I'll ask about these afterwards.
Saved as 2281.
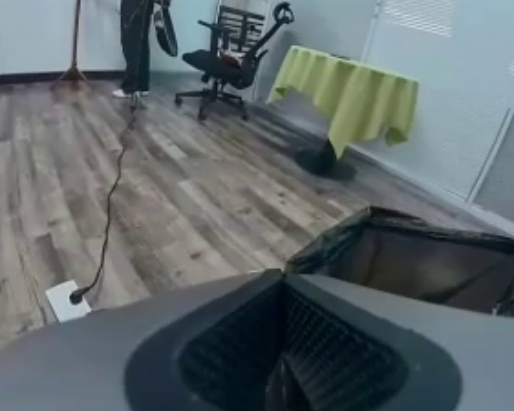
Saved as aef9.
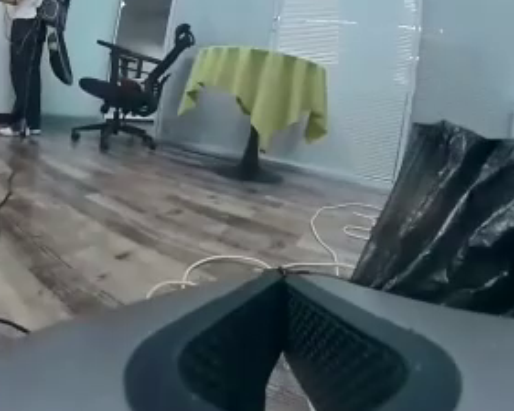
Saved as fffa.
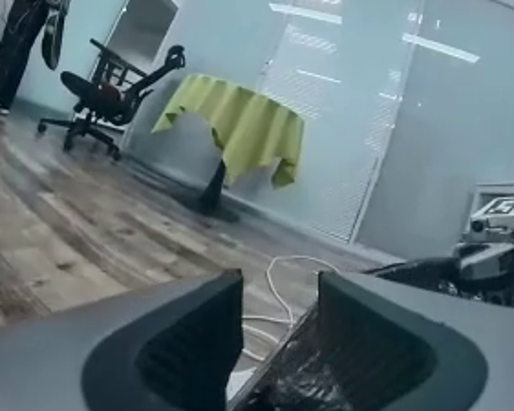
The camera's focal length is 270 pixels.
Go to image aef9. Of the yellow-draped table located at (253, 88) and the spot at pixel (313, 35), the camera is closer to the yellow-draped table located at (253, 88).
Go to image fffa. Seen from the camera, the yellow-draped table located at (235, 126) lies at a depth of 133 centimetres.
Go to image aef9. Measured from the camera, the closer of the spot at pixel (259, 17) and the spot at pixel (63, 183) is the spot at pixel (63, 183).
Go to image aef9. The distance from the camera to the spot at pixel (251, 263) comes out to 77 centimetres.
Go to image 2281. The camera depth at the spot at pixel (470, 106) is 145 centimetres.
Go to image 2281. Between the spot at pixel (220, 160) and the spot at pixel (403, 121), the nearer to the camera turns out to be the spot at pixel (403, 121).
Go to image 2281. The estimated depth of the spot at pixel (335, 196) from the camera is 155 centimetres.
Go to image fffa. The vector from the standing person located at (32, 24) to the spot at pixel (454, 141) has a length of 326 centimetres.
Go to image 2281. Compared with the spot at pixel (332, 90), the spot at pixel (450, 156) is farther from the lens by 42 centimetres.
